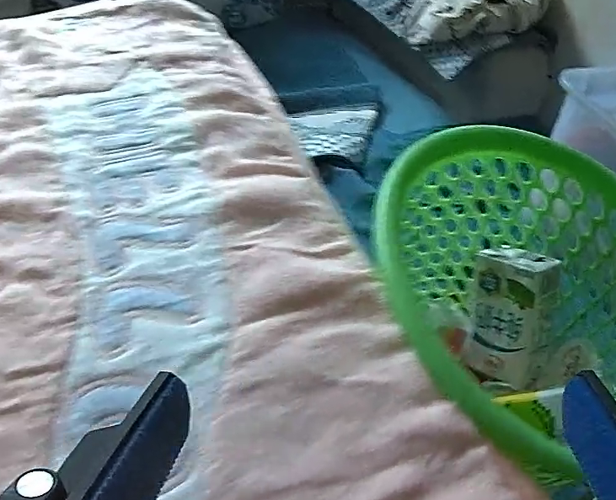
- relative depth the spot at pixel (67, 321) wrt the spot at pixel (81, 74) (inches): -5.4
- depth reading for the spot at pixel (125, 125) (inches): 12.9
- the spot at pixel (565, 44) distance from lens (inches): 35.7
